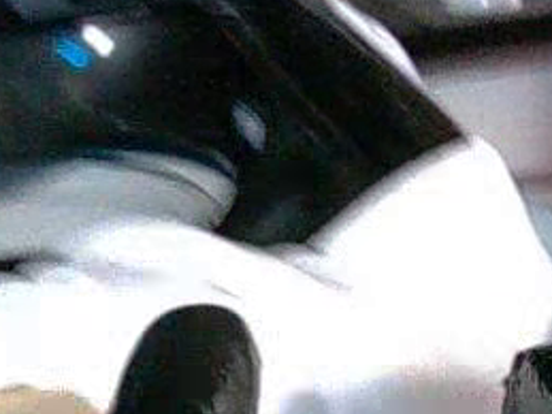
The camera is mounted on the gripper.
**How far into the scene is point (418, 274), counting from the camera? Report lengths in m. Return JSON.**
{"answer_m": 0.248}

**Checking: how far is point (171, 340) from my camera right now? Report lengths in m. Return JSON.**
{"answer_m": 0.090}

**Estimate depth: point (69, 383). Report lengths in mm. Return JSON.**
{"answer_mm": 216}

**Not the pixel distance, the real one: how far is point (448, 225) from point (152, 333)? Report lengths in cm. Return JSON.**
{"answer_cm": 17.8}

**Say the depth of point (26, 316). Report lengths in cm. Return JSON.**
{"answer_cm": 23.0}

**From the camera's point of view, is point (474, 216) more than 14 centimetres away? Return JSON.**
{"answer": true}

